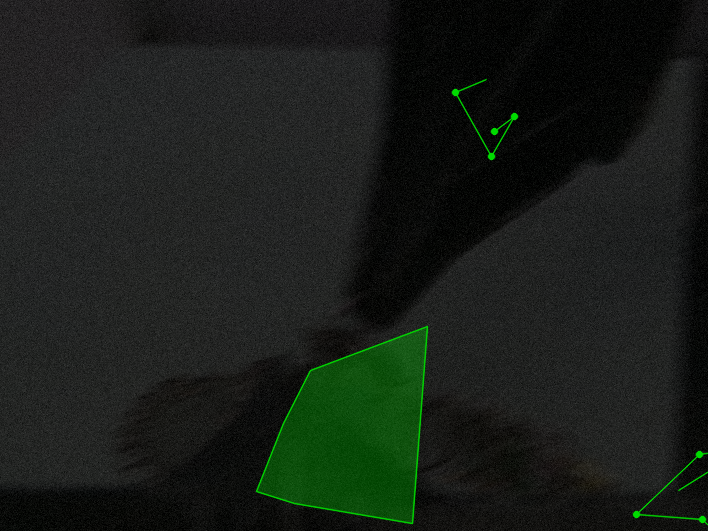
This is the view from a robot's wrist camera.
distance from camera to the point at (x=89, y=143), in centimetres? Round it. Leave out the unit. 74
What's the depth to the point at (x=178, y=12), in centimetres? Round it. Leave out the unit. 91
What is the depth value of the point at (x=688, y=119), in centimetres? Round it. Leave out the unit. 61
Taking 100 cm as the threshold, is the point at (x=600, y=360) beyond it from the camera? No.
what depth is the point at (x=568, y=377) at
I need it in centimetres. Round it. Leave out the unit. 45
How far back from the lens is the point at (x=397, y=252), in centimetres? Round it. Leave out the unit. 15
